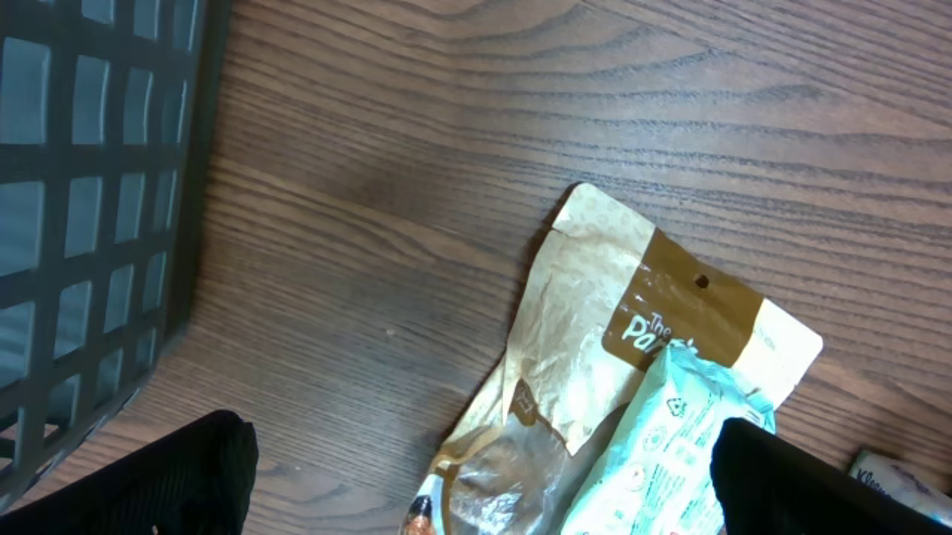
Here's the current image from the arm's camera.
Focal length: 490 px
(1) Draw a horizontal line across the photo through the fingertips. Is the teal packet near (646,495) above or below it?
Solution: below
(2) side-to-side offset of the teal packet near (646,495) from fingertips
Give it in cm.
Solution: right 7.6 centimeters
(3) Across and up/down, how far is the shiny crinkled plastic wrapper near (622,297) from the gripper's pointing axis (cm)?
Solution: right 6.6 centimeters, then down 3.6 centimeters
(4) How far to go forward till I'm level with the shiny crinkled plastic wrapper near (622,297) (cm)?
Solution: 12.1 centimeters
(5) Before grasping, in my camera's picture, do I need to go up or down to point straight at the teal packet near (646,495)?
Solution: down
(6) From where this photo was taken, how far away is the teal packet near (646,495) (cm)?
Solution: 21.4 centimeters
